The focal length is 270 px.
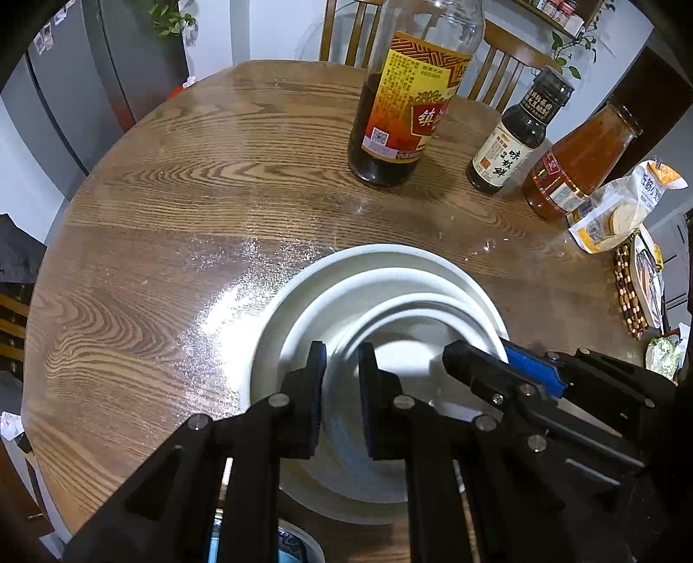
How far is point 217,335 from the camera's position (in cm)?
16.0

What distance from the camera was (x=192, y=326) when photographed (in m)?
0.159

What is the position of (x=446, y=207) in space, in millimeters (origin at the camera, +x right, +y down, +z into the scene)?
(93, -71, 230)

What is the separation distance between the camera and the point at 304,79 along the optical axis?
279mm

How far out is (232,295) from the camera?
171 mm

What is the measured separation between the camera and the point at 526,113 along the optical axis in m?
0.154

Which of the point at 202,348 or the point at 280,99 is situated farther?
the point at 280,99

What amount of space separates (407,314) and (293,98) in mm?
291

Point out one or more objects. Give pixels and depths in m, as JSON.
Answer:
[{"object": "medium bowl", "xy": [380, 277], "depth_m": 0.124}, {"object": "wide white outer bowl", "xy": [389, 256], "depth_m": 0.131}, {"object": "small bowl", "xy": [415, 303], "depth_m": 0.118}]

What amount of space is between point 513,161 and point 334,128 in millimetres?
184

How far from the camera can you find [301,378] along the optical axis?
0.093 meters

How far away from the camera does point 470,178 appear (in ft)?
0.809

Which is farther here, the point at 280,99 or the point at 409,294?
the point at 280,99

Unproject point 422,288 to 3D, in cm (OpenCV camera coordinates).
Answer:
(3.7, 0.3, 12.9)

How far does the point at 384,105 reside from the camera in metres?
0.143

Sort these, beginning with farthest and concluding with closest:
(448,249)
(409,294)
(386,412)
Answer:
(448,249), (409,294), (386,412)

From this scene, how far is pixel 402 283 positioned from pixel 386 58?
13.3 centimetres

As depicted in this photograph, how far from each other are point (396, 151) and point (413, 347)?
137mm
